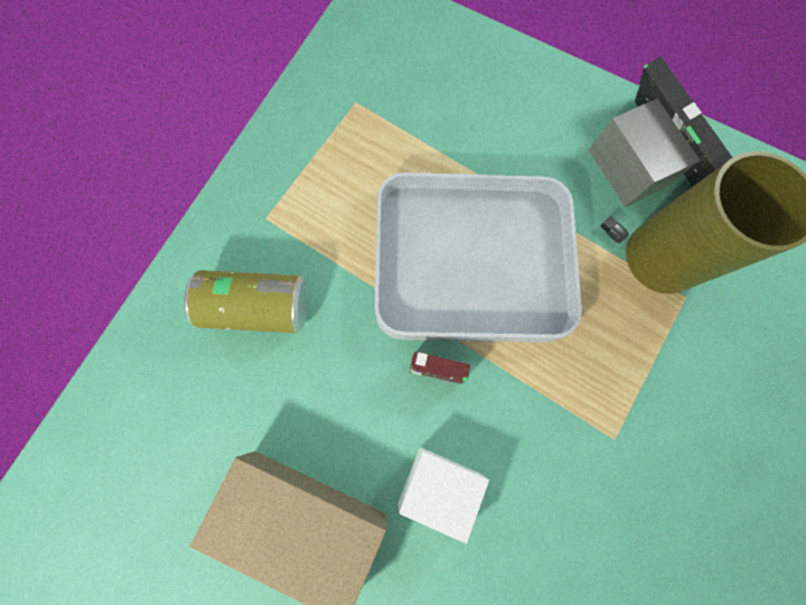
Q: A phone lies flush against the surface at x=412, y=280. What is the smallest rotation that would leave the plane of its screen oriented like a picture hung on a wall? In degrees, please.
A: 90
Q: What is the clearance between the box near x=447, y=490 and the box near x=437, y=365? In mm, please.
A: 80
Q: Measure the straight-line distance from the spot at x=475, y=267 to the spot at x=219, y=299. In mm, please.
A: 301
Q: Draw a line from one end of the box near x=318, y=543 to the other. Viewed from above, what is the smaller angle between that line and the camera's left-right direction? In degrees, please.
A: 24
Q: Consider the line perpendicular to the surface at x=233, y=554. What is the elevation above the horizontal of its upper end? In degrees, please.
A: 90
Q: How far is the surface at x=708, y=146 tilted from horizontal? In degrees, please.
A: 27
